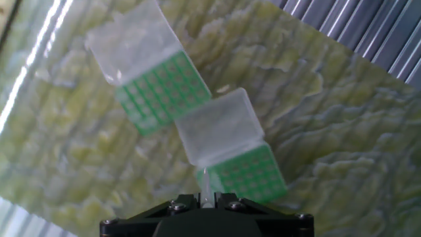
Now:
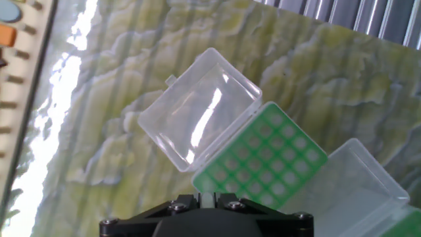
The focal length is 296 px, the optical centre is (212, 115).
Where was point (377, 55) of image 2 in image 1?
[294, 33]
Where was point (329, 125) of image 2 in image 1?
[243, 79]
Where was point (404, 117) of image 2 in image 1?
[302, 86]
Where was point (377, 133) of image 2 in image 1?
[278, 94]
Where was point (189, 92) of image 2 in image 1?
[141, 29]
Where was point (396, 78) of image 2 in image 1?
[304, 54]
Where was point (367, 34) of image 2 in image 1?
[291, 14]
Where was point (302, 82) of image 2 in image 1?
[231, 42]
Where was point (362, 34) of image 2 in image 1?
[288, 14]
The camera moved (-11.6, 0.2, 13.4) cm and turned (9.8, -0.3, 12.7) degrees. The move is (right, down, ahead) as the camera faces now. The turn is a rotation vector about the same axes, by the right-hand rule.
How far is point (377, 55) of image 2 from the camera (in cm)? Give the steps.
Match in image 1: (294, 33)
Lens distortion: small
With the camera's turn undone = (294, 33) rotated by (-9.8, 0.3, -12.7) degrees = (279, 70)
Shift in x = 279 − 377 = -98 px
Pixels from centre = 279 − 212 = 67 px
Depth = (focal length × move right − pixels from centre × move ahead) ÷ shift = (296 × (-11.6) − 67 × 13.4) ÷ (-98) = (-3433.6 − 897.8) ÷ (-98) = -4331.4 ÷ (-98) = 44.2 cm
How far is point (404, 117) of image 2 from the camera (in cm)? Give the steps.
Match in image 1: (302, 86)
Lens distortion: small
With the camera's turn undone = (302, 86) rotated by (-9.8, 0.3, -12.7) degrees = (300, 117)
Shift in x = 300 − 404 = -104 px
Pixels from centre = 300 − 212 = 88 px
Depth = (focal length × move right − pixels from centre × move ahead) ÷ shift = (296 × (-11.6) − 88 × 13.4) ÷ (-104) = (-3433.6 − 1179.2) ÷ (-104) = -4612.8 ÷ (-104) = 44.4 cm
